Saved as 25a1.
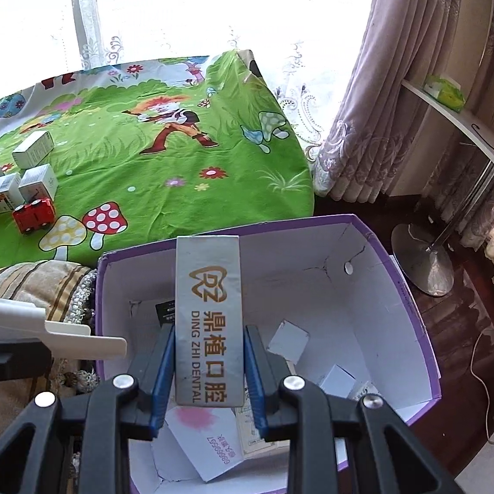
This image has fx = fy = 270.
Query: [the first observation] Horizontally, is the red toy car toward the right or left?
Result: left
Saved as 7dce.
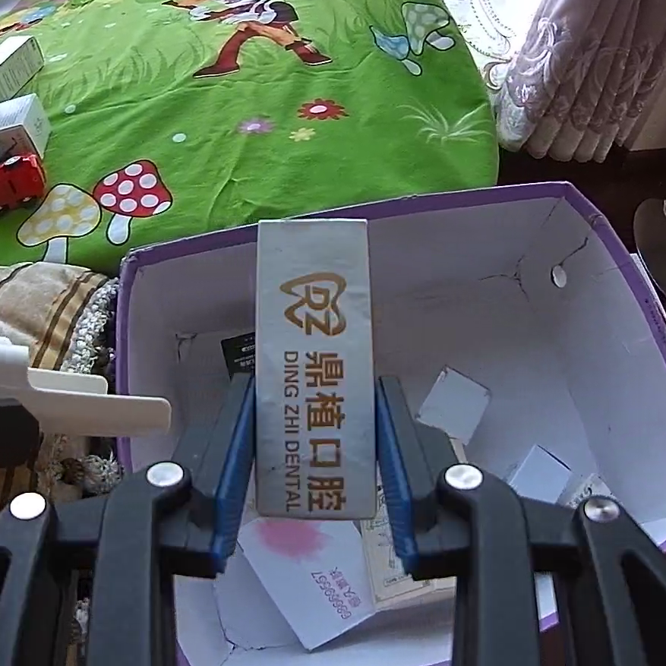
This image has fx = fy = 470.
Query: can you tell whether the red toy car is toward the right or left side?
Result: left
